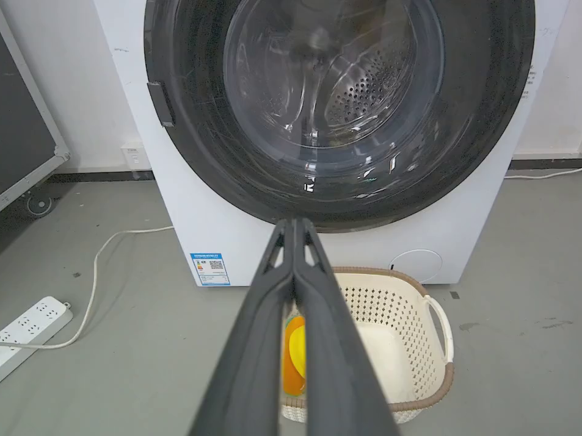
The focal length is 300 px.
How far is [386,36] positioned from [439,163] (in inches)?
7.72

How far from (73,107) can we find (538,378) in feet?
4.901

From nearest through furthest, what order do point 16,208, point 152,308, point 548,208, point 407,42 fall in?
point 407,42 → point 152,308 → point 548,208 → point 16,208

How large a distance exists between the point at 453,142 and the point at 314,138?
0.216m

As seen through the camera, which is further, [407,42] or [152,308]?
[152,308]

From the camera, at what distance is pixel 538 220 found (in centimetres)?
85.3

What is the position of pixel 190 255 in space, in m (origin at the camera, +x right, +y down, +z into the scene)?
(-0.217, 0.080, 0.649)

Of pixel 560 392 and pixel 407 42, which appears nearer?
pixel 407 42

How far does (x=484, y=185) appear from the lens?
499mm

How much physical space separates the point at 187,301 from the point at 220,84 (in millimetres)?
521

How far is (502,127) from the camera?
1.263ft

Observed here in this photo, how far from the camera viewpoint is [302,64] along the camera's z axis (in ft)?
1.433

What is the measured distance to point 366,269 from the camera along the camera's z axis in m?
0.559

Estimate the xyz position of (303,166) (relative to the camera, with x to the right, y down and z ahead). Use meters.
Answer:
(0.019, -0.088, 0.514)

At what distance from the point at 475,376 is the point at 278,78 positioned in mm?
635

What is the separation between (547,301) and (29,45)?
1.613 meters

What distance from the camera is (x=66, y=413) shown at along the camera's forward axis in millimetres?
559

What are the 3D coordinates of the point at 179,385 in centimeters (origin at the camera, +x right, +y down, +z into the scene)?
(-21.6, 32.2, 58.2)

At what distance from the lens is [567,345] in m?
0.567

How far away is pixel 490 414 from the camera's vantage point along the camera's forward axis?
0.492 metres

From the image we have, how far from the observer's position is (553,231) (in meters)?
0.812

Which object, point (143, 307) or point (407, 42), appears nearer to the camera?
point (407, 42)

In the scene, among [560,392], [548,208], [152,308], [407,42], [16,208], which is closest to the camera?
[407,42]
